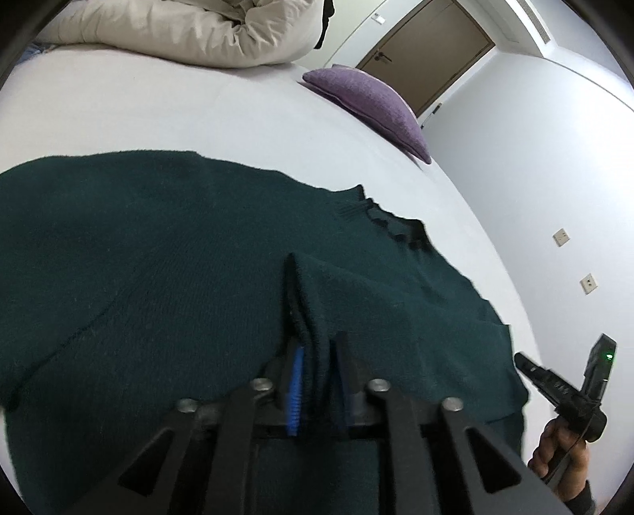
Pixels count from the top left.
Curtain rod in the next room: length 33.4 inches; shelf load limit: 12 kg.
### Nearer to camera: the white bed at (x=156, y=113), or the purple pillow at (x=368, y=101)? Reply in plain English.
When the white bed at (x=156, y=113) and the purple pillow at (x=368, y=101) are compared by distance to the camera, the closer is the white bed.

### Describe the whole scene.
A dark green knitted sweater lies partly folded on a white bed, with black gripper jaws in front of it. A purple pillow and a bundled cream duvet are further back, near a brown door. On the right, a hand holds a black device with a small green light in front of a pale wall.

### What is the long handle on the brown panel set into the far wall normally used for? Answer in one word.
Opening

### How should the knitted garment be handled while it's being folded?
Gently, without stretching the knit.

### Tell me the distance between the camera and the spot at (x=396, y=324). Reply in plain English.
From where the picture was taken, the spot at (x=396, y=324) is about 0.150m away.

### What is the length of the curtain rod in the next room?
The curtain rod in the next room is 33.4 inches long.

